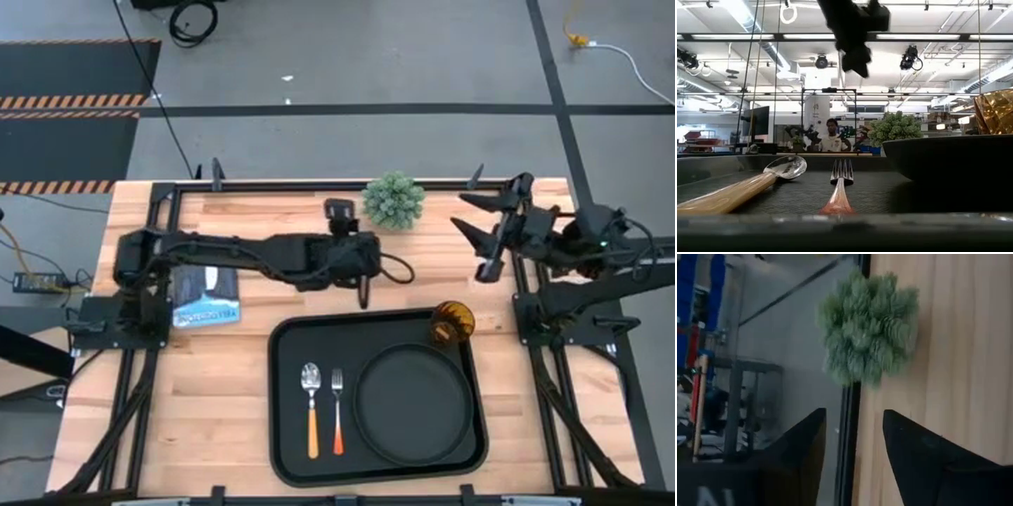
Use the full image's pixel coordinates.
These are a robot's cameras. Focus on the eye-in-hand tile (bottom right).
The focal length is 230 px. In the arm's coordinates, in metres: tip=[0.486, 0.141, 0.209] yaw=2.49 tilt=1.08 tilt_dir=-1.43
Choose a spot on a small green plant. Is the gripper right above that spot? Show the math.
Small green plant: pixel (871, 326)
Where the gripper would land: (1012, 437)
Offset right in the picture ≈ -0.073 m
Offset up in the picture ≈ 0.120 m
Picture right, in the arm's axes = (cos(yaw), sin(yaw)) = (cos(2.49), sin(2.49)) = (-0.795, 0.606)
Picture up, in the arm's axes = (-sin(yaw), cos(yaw)) = (-0.606, -0.795)
Move = offset right × picture right + offset up × picture up = -0.073 × (-0.795, 0.606) + 0.120 × (-0.606, -0.795) = (-0.015, -0.140) m
Goal = tip + move = (0.486, 0.141) + (-0.015, -0.140) = (0.471, 0.001) m
Length of the move = √((-0.015)² + (-0.140)²) = 0.141 m
Lined up (within 0.02 m)? 0.141 ≥ 0.02, so no
